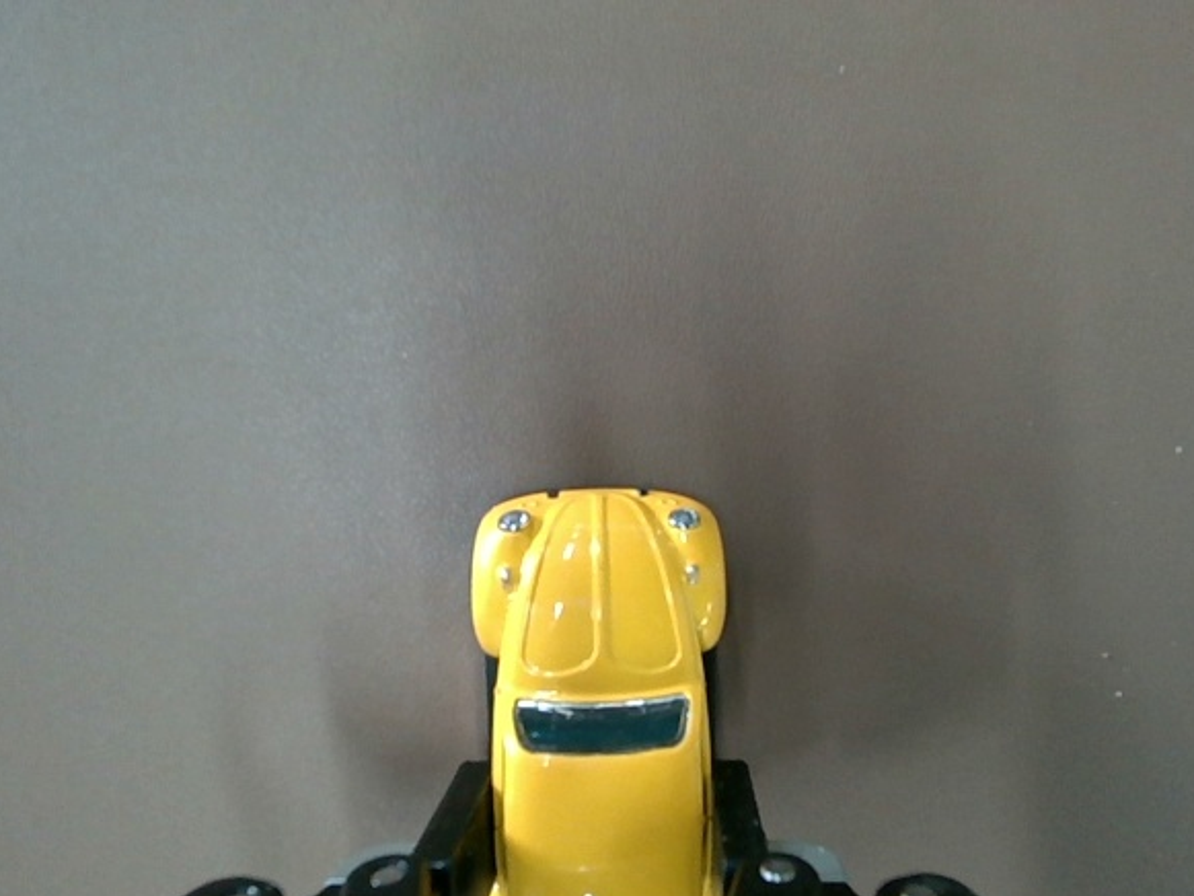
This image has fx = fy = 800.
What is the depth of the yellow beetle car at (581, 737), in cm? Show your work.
Real size ≈ 3.5 cm
Opposite edges: (492, 737), (710, 737)
Apparent size = 710 − 492 = 218 px
Distance from the camera = focal length × real size / apparent size = 800 × 3.5 / 218 = 12.8 cm
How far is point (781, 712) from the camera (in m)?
0.170
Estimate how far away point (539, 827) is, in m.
0.126
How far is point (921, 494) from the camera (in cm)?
16.8
